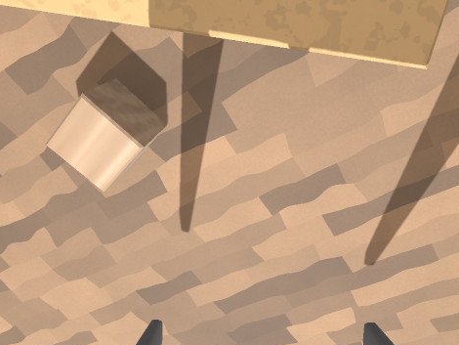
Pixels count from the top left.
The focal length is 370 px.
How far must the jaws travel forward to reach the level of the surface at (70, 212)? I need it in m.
Looks like 0.03 meters.

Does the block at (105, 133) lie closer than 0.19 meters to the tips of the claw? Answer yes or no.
Yes.

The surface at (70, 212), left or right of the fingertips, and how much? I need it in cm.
It comes to 8 centimeters left.

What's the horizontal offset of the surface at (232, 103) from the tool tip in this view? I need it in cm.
Roughly 1 centimeter left for the surface at (232, 103).

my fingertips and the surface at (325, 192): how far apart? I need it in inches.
Distance is 2 inches.

